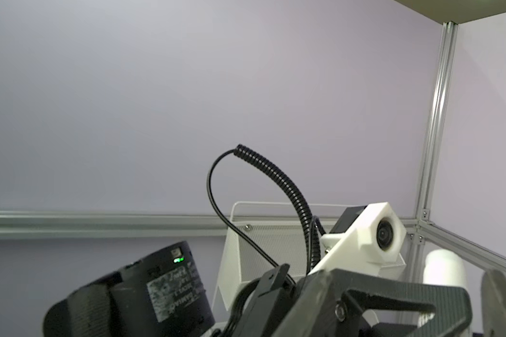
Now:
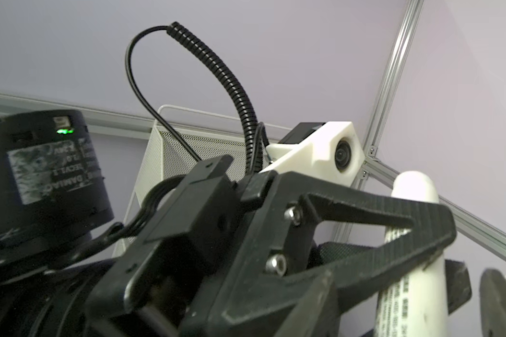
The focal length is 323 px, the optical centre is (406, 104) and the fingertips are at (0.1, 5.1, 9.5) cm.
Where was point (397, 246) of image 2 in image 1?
[422, 333]
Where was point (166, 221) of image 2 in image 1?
[243, 334]
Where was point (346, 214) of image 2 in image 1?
[382, 304]
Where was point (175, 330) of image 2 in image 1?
out of view
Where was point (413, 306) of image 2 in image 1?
out of view
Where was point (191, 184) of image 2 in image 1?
[259, 297]
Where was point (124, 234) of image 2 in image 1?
out of view
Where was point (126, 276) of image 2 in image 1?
out of view
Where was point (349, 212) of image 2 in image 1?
[384, 302]
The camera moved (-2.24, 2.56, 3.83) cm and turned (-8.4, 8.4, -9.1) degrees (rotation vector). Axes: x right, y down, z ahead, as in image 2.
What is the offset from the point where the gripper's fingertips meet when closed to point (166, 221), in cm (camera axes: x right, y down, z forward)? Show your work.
Match in image 1: (243, 334)
Lens distortion: small, but non-square pixels can throw off triangulation
Estimated depth ~ 10.8 cm
Right of the camera ~ -8.0 cm
Down from the camera ~ 3.6 cm
Offset = (right, down, depth) - fingertips = (-8.0, 3.6, 10.8) - (0.1, 5.1, 9.5) = (-8.1, -1.5, 1.3) cm
Between the fingers? no
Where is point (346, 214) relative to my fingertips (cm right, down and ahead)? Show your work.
Match in image 1: (382, 304)
Lens distortion: small, but non-square pixels can throw off triangulation
Estimated depth ~ 13.4 cm
Right of the camera ~ -2.5 cm
Down from the camera ~ 4.3 cm
Offset = (right, down, depth) - fingertips = (-2.5, 4.3, 13.4) - (0.1, 5.1, 9.5) = (-2.6, -0.8, 3.9) cm
Between the fingers? no
